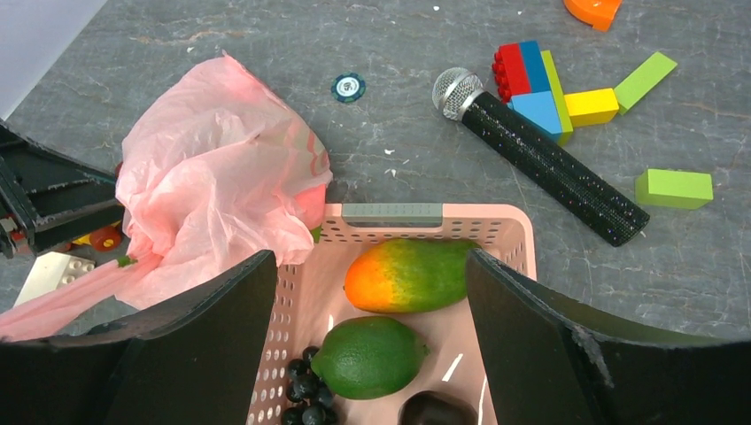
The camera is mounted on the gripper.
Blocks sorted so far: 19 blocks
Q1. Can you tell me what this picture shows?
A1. A robot gripper's view of a grey tabletop with a basket of fruit, a crumpled pink bag or cloth, a microphone, a round chip and some colourful toy blocks.

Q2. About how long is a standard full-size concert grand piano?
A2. A concert grand piano is about 2.7 metres (9 feet) long.

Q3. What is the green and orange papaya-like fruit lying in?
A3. It is lying in the basket.

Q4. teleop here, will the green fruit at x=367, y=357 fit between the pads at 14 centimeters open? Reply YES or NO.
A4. YES

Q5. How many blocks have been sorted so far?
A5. 19 blocks

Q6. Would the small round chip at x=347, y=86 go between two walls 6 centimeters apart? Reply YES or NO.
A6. YES

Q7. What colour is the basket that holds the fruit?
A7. Light pink

